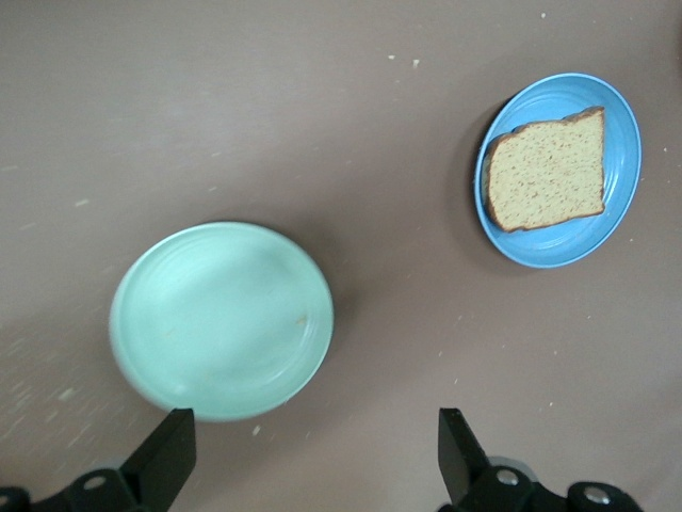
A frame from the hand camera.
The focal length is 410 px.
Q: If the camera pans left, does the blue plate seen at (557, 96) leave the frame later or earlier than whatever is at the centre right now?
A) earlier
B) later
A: A
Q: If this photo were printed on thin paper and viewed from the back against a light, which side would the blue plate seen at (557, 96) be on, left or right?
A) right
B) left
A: B
